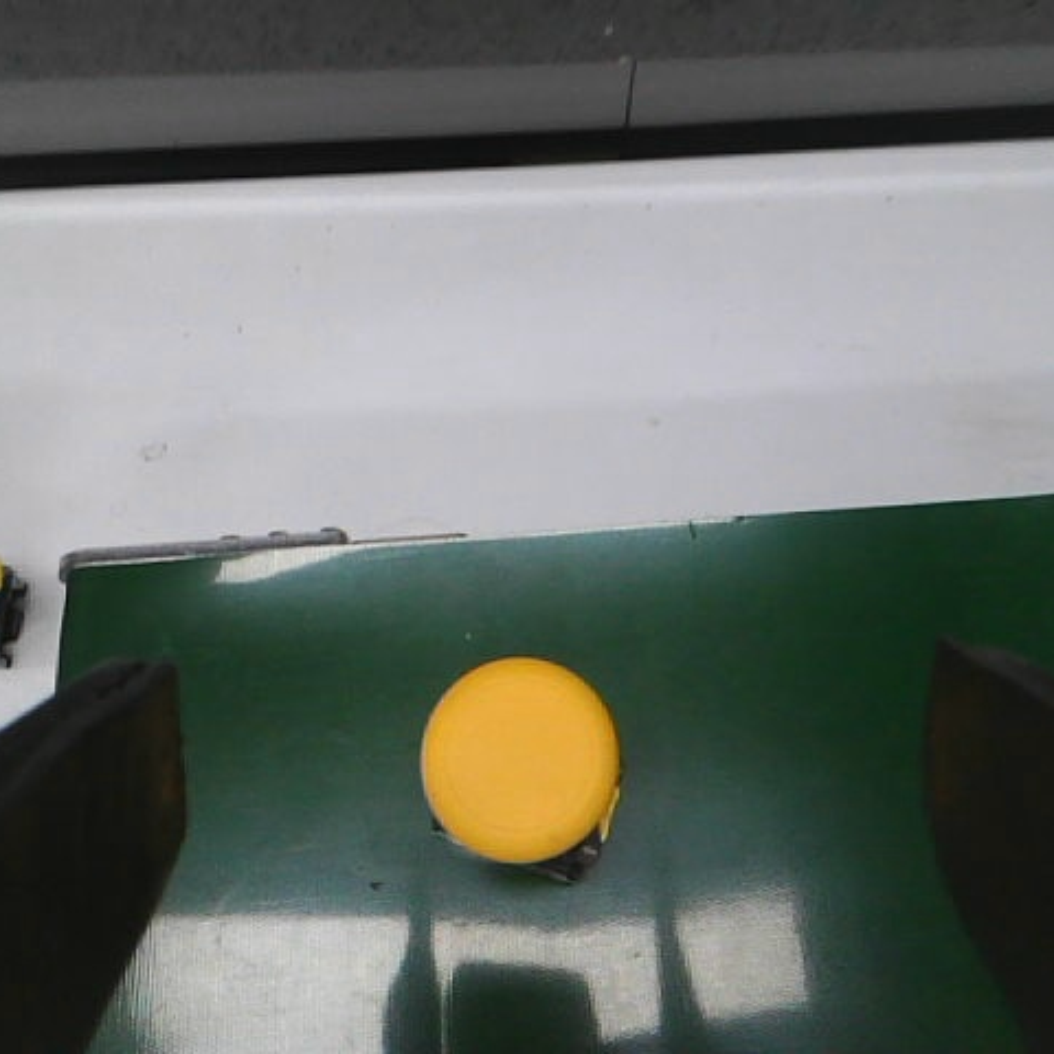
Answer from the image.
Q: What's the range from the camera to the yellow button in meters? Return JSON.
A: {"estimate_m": 0.196}
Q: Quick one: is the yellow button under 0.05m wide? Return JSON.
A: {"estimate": true}
